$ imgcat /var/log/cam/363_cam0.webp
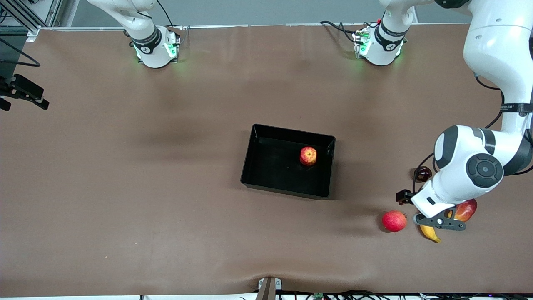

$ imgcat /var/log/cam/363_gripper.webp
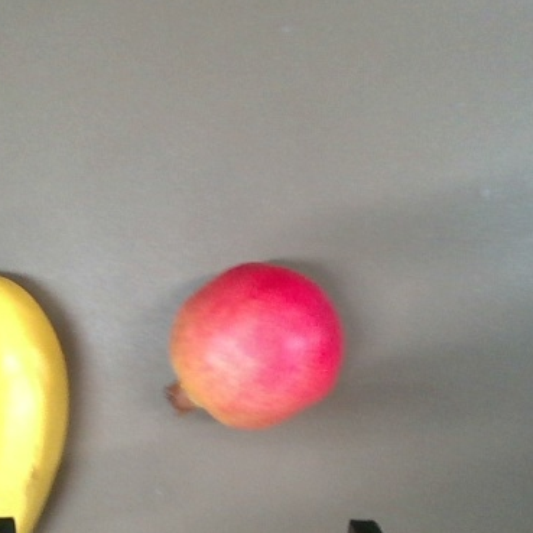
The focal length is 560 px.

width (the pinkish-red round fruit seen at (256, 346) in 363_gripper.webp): 7.7 cm
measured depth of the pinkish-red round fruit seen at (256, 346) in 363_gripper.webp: 22.7 cm
